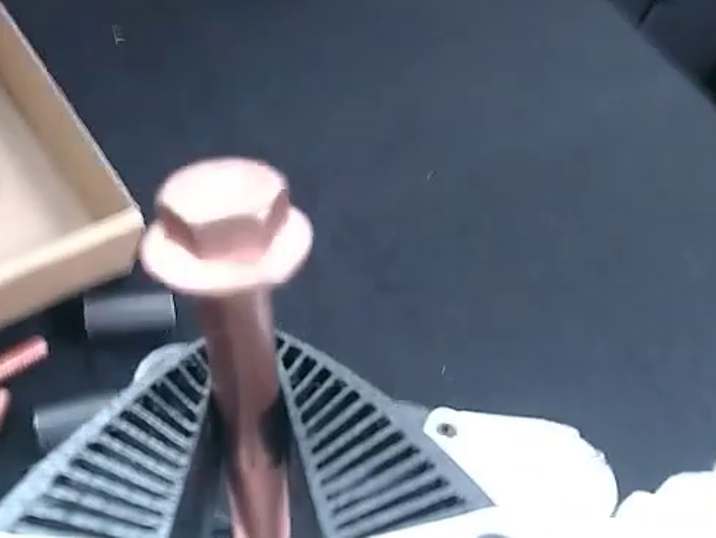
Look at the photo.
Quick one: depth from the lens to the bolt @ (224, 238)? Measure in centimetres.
7.9 centimetres
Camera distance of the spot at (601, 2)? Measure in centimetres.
57.3 centimetres
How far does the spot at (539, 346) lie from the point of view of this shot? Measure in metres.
0.329 metres
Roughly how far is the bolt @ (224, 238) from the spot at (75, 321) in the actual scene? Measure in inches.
8.0 inches
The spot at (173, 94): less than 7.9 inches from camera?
no
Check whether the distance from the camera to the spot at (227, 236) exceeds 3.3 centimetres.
yes
